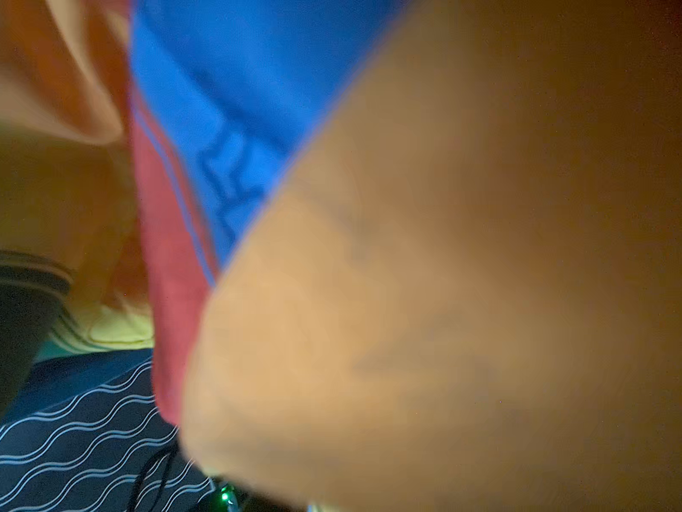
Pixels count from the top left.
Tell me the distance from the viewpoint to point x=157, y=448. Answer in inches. 21.1 in
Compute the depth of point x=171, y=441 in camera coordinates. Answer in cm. 54.9 cm
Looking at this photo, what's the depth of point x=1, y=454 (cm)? 40.4 cm
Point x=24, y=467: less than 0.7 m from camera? yes
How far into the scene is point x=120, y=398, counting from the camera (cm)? 49.2 cm
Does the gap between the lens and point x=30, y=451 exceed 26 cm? yes
